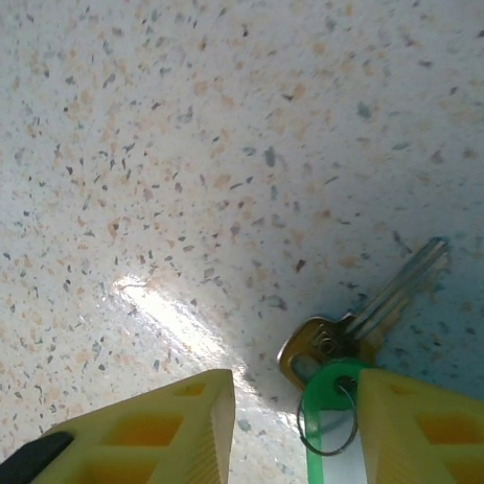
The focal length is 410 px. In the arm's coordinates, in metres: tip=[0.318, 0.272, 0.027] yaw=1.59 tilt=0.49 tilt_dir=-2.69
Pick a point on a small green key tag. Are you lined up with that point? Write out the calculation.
Small green key tag: pixel (327, 405)
Where the gripper would land: (307, 367)
Error right in the image ~ 0.006 m
Error up in the image ~ -0.010 m
Image right, in the arm's axes = (cos(yaw), sin(yaw)) = (cos(1.59), sin(1.59)) = (-0.019, 1.000)
Image up, in the arm's axes = (-sin(yaw), cos(yaw)) = (-1.000, -0.019)
Move = error right * image right + error up * image up = 0.006 * (-0.019, 1.000) + (-0.010) * (-1.000, -0.019) = (0.010, 0.006) m
Goal = tip + move = (0.318, 0.272) + (0.010, 0.006) = (0.328, 0.278) m
Length of the move = sqrt(0.010**2 + 0.006**2) = 0.012 m
Lined up (within 0.02 m)? 0.012 < 0.02, so yes
